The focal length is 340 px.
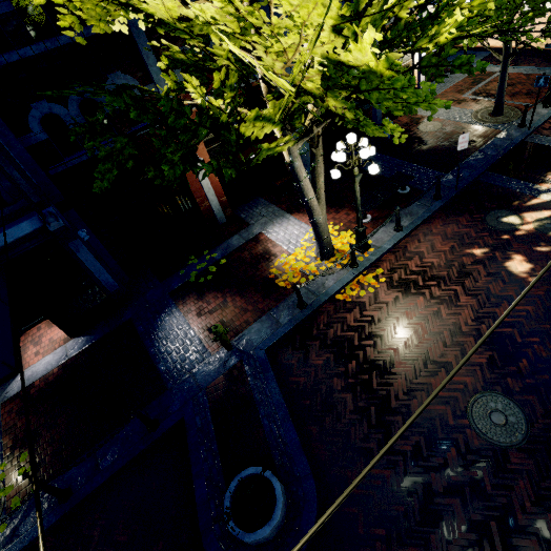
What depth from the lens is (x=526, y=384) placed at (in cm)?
668

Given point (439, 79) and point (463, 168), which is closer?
point (439, 79)

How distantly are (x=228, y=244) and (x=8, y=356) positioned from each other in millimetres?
6919

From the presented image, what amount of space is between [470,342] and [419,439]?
8.24ft

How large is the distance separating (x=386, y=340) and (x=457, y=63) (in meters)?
5.92

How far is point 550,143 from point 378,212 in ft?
23.5

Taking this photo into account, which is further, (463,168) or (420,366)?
(463,168)

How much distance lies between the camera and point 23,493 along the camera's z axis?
7810mm

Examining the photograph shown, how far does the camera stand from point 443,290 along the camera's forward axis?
860 cm

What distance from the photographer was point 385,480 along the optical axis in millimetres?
6295

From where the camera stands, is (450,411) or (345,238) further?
(345,238)

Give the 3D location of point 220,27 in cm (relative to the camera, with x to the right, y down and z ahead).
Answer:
(-74, -330, 430)

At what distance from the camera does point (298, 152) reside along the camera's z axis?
749cm

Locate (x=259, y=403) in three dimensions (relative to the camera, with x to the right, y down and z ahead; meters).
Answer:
(-0.35, 2.81, 7.74)

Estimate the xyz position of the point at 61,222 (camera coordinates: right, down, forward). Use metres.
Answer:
(-5.27, -1.34, 8.52)

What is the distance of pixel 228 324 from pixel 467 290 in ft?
20.9

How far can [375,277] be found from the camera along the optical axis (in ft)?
31.0

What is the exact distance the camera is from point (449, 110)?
48.2 ft

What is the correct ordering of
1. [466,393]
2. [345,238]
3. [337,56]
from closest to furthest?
[337,56]
[466,393]
[345,238]

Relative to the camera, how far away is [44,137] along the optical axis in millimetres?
8657

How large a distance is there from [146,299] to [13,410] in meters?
4.20

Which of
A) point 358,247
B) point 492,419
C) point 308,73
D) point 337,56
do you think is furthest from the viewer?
point 358,247

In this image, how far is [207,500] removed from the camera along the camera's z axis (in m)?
6.72
